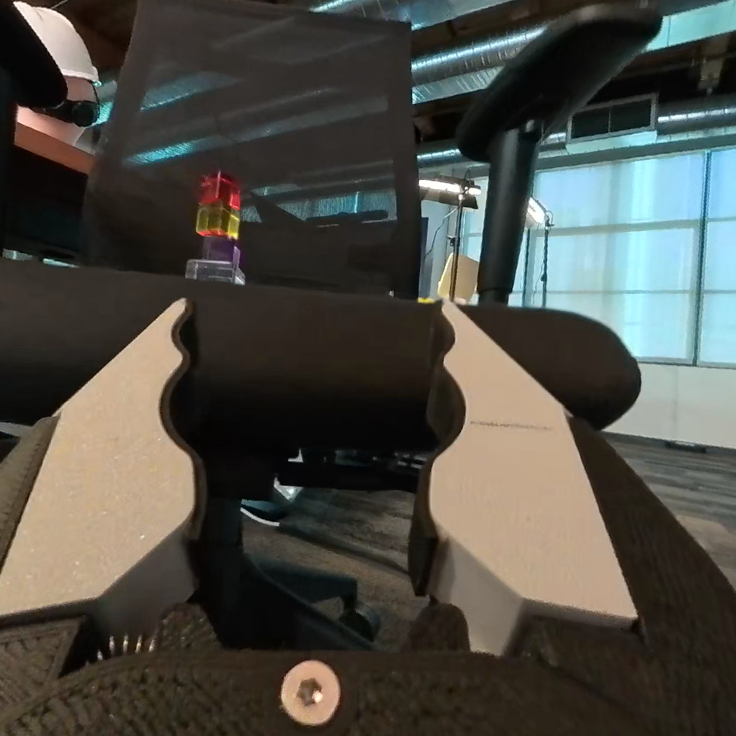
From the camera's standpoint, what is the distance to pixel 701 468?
3538mm

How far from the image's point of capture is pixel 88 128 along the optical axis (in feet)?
3.014

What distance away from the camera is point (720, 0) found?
10.043 ft

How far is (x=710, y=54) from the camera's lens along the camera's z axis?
158.58 inches

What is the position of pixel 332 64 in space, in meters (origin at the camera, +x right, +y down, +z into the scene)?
(-0.061, -0.479, 0.759)

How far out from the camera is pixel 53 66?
0.459 metres

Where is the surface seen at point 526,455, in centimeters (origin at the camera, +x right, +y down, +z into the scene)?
(2.5, 1.4, 8.7)

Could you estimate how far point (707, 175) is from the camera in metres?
5.000

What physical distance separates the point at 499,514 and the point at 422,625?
21 millimetres

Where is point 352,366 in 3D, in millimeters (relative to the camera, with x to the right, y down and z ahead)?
(-8, -2, 215)

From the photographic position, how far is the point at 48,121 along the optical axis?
828 millimetres

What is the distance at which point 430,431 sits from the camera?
0.748 ft

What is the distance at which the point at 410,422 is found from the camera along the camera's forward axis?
0.736ft
